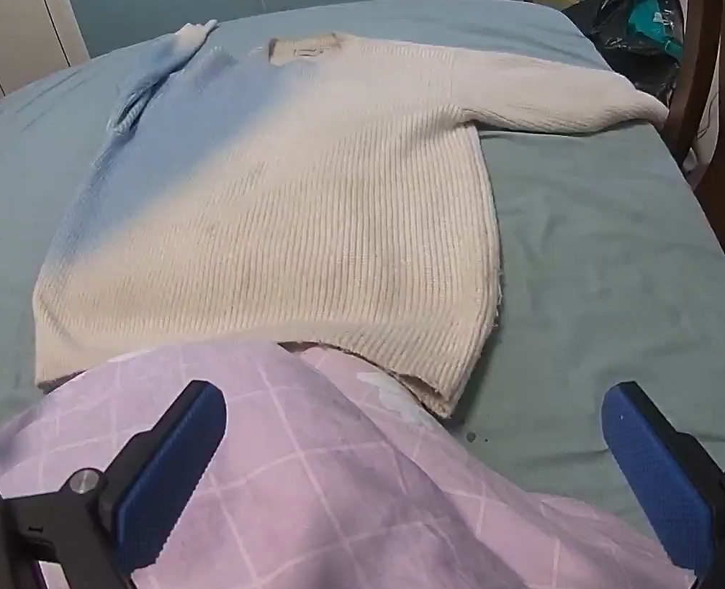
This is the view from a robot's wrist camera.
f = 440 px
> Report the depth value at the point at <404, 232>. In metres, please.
0.386 m
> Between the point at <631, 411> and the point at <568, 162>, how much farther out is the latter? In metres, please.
0.343 m
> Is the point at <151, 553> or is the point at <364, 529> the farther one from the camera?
the point at <364, 529>
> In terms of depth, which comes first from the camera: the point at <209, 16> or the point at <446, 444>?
the point at <446, 444>
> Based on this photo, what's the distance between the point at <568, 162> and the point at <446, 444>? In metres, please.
0.351 m
